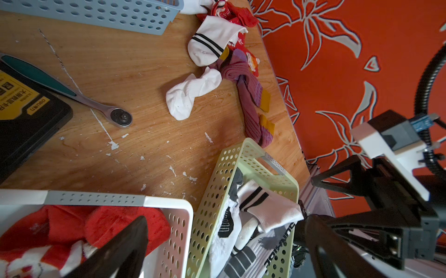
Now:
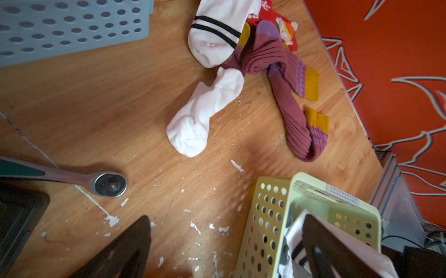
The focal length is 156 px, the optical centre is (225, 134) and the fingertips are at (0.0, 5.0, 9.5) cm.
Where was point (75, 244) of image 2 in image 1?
[83, 153]
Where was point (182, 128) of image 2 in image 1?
[176, 96]
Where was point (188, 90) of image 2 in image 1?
[182, 77]
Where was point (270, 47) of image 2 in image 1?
[240, 65]
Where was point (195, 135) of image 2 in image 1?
[183, 105]
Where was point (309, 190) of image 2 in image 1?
[256, 161]
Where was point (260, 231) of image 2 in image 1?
[218, 180]
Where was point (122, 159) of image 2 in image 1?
[129, 105]
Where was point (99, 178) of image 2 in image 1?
[114, 110]
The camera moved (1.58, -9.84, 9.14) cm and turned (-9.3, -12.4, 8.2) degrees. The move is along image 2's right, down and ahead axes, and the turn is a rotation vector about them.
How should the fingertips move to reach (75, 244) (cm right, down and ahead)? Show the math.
In image 1: (83, 153)
Lens distortion: small
With the camera's turn undone = (83, 153) rotated by (9.3, 12.4, -8.2) degrees = (138, 141)
Parallax in y = 141 - 244 = -103 px
Pixels from centre = 141 - 134 = 7 px
Depth = (focal length * move down - pixels from centre * move ahead) / parallax = (156 * (-9.84) - 7 * 9.14) / (-103) = (-1535.04 - 63.98) / (-103) = -1599.02 / (-103) = 15.5 cm
Right of the camera ~ -14.9 cm
Down from the camera ~ 10.3 cm
From the fingertips = (right, down, depth) - fingertips = (-14.9, 10.3, 15.5) - (0.0, 5.0, 9.5) = (-14.9, 5.3, 6.0) cm
Between the fingers? no
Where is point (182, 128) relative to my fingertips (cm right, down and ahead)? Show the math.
In image 1: (176, 96)
Lens distortion: small
With the camera's turn undone = (176, 96) rotated by (9.3, 12.4, -8.2) degrees = (203, 76)
Parallax in y = 76 - 128 = -52 px
Pixels from centre = 76 - 134 = -58 px
Depth = (focal length * move down - pixels from centre * move ahead) / parallax = (156 * (-9.84) - (-58) * 9.14) / (-52) = (-1535.04 - (-530.12)) / (-52) = -1004.92 / (-52) = 19.3 cm
Right of the camera = (x - centre x) * depth / focal length = (182 - 225) * 19.3 / 156 = -5.3 cm
Down from the camera = (y - centre y) * depth / focal length = (128 - 134) * 19.3 / 156 = -0.7 cm
From the fingertips = (right, down, depth) - fingertips = (-5.3, -0.7, 19.3) - (0.0, 5.0, 9.5) = (-5.3, -5.7, 9.8) cm
Between the fingers? no
